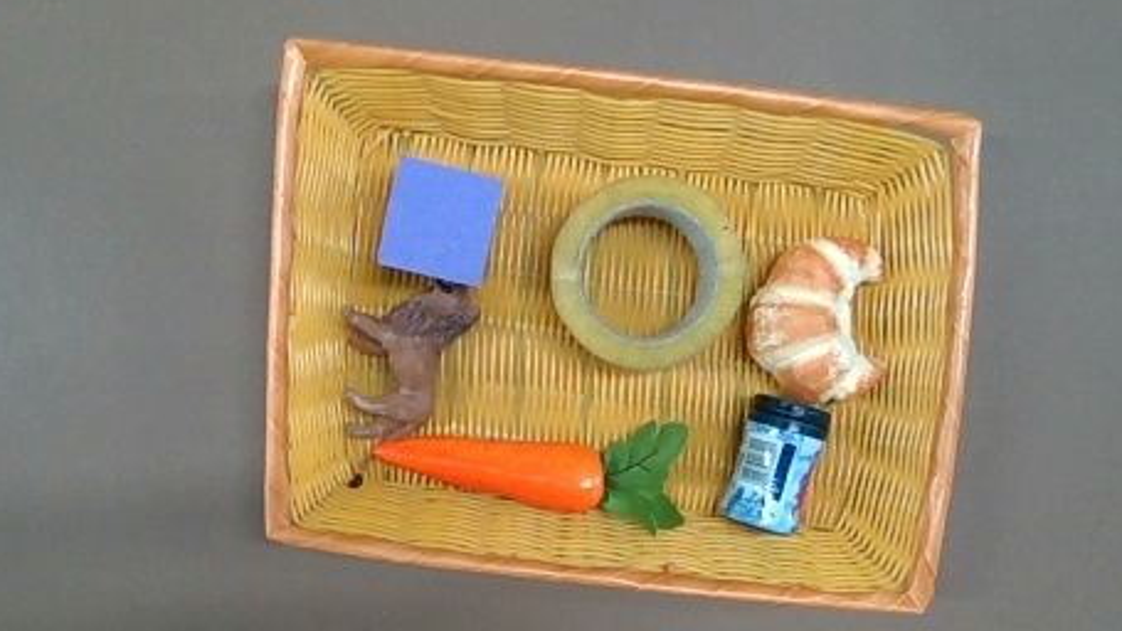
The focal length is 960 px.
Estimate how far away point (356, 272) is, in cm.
58.8
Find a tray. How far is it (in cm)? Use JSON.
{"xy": [615, 82], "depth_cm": 51.9}
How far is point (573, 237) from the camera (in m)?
0.561
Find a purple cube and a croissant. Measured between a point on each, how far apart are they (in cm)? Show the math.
Purple cube: at (440, 220), depth ≈ 52.8 cm
Croissant: at (817, 319), depth ≈ 55.6 cm
Difference in the image plane ≈ 22.2 cm
Depth difference = 55.6 - 52.8 = 2.8 cm
Distance = sqrt(difference in the image plane^2 + depth difference^2) = sqrt(22.2^2 + 2.8^2) = 22.4 cm
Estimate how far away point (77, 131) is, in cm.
58.8
